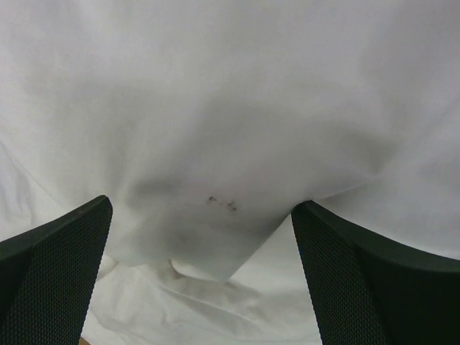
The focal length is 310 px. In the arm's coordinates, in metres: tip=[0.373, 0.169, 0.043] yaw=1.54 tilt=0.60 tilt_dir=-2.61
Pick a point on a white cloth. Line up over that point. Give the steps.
White cloth: at (209, 64)
Going straight down, the gripper lands at: (216, 180)
Offset right in the image ≈ -0.004 m
Offset up in the image ≈ 0.061 m
Image right, in the arm's axes = (cos(yaw), sin(yaw)) = (cos(1.54), sin(1.54)) = (0.031, 1.000)
Image up, in the arm's axes = (-sin(yaw), cos(yaw)) = (-1.000, 0.031)
Move = offset right × image right + offset up × image up = -0.004 × (0.031, 1.000) + 0.061 × (-1.000, 0.031) = (-0.061, -0.002) m
Target = tip + move = (0.373, 0.169) + (-0.061, -0.002) = (0.312, 0.167) m
Distance to move = √((-0.061)² + (-0.002)²) = 0.061 m
Lined up to begin with (within 0.02 m)? 0.061 ≥ 0.02, so no
